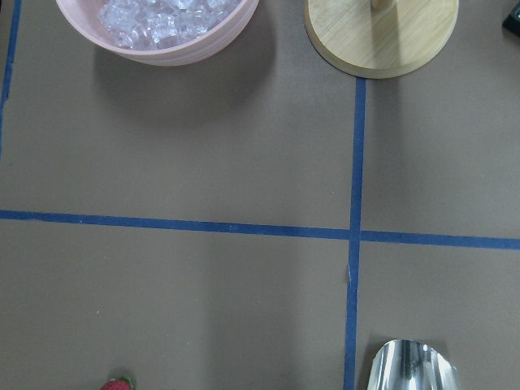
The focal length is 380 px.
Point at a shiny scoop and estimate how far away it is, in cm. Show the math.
Pixel: (414, 370)
Edge pixels: (372, 364), (452, 364)
Apparent size = 452 - 372 = 80 px
Physical size ~ 7.0 cm
Depth = focal length * physical size / apparent size = 380 * 7.0 / 80 = 33.2 cm
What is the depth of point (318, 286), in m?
0.366
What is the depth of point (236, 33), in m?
0.349
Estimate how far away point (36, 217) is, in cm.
41.2
